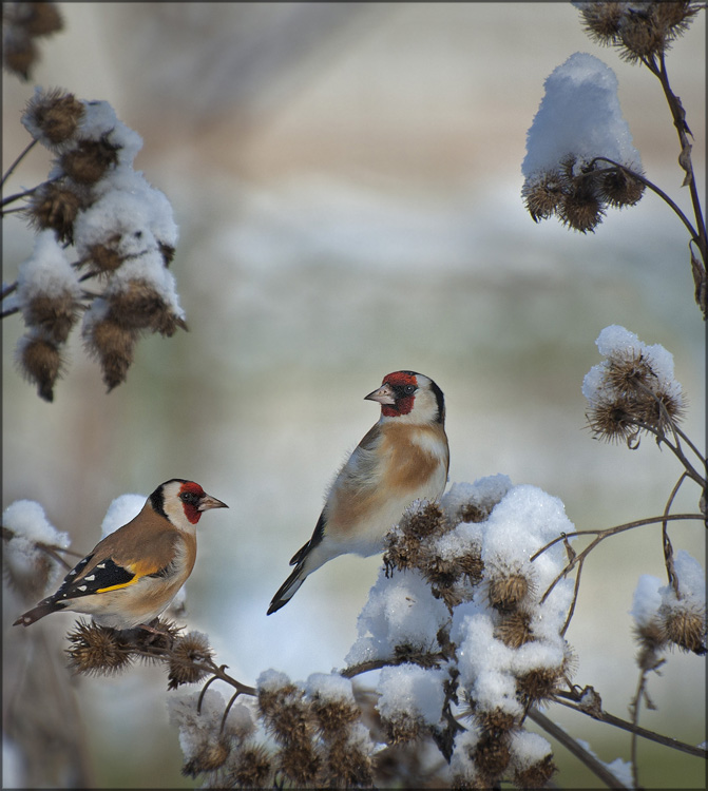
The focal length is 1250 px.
**Question:** The goldfinch at (380, 477), length end to end?
[A] 178 mm
[B] 116 mm
**Answer:** B

**Question:** What's the distance to the goldfinch at (380, 477) from the camera position?
[A] 508 mm
[B] 815 mm
**Answer:** A

